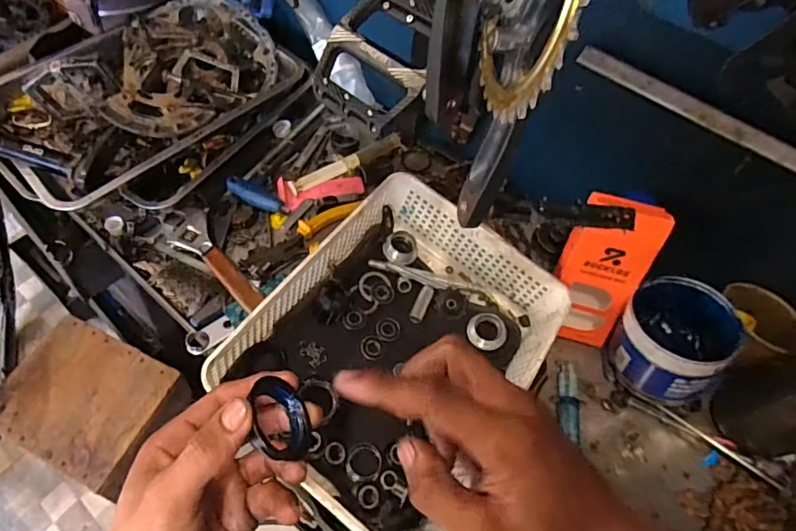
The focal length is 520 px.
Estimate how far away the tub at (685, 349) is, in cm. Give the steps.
Edges: (707, 285), (643, 397)
Actual size: about 14.1 cm
Size in the image = sqrt((707 - 643)^2 + (397 - 285)^2) = 129 px
Depth = focal length * actual size / size in the image = 520 * 14.1 / 129 = 56.8 cm
